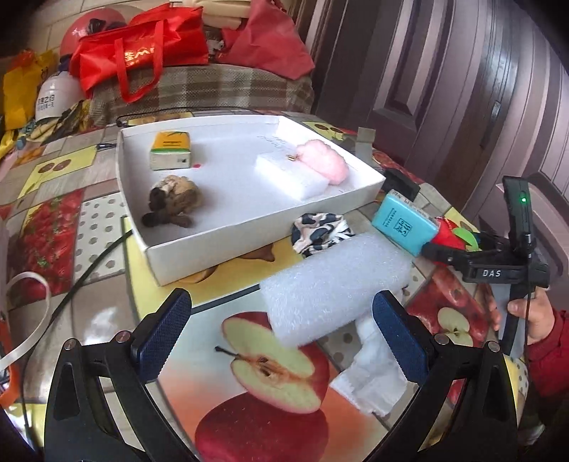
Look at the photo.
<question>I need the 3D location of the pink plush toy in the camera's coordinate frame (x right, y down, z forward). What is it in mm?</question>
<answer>42, -99, 261</answer>
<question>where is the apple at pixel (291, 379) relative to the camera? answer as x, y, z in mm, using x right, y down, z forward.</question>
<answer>6, 91, 113</answer>
